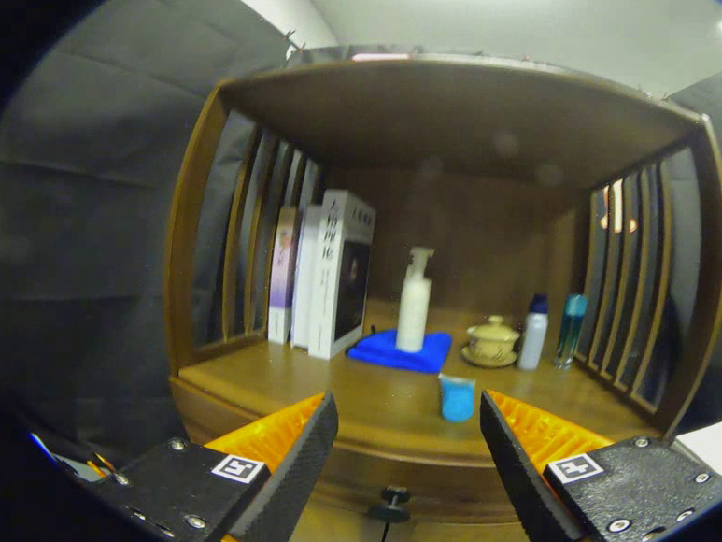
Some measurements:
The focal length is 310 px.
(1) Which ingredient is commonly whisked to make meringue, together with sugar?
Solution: Egg whites
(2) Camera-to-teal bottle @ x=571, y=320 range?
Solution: About 39.1 cm from the camera.
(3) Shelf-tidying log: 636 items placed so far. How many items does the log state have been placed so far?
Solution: 636 items
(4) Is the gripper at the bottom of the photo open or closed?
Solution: Open
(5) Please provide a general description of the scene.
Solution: A wooden cabinet with slatted sides holds several upright books on the left, a white pump bottle on a blue cloth in the middle, and a lidded pot with two slender bottles on the right. A small blue cup stands near the front edge of the shelf. The two orange and black fingers of a gripper extend into view from below.
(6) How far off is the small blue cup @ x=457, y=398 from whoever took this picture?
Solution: I'd say 26.7 cm.
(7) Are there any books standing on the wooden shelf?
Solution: Yes, there are.
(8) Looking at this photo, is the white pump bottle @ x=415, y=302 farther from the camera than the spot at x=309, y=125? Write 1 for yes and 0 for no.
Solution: 1
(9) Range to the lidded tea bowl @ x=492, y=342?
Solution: The camera is 39.9 cm from the lidded tea bowl @ x=492, y=342.
